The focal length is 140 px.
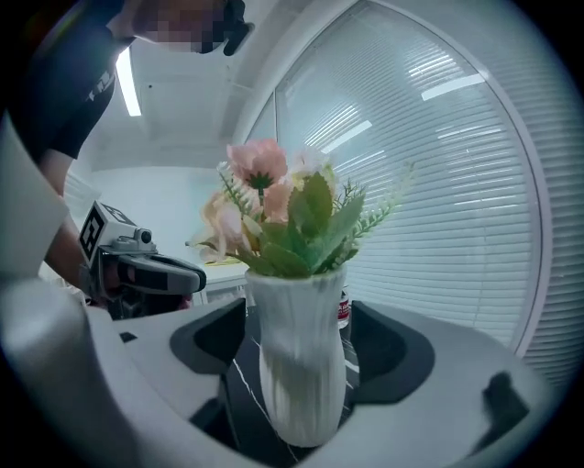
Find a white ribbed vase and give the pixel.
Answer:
(297,358)

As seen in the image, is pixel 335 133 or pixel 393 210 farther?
pixel 335 133

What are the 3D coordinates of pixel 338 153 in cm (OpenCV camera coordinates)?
(20.4, -35.1, 53.7)

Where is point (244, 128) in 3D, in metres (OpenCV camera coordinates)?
(-0.788, -1.726, 1.887)

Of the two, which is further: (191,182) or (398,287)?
(191,182)

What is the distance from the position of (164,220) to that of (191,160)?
1.50 metres

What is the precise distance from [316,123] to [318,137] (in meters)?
0.09

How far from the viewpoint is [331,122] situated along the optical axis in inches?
21.36

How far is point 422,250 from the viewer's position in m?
0.31

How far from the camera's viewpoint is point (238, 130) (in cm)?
227.2

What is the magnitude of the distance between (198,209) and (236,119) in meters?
2.21

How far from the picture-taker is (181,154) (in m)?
2.46

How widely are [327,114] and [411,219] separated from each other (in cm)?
62.7

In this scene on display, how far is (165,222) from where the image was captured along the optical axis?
2368mm

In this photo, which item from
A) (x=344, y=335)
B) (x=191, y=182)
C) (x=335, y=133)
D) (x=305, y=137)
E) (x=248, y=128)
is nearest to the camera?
(x=344, y=335)

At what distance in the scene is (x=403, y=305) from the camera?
1.126 feet

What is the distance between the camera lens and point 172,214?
244.4 cm

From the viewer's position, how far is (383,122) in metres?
0.35
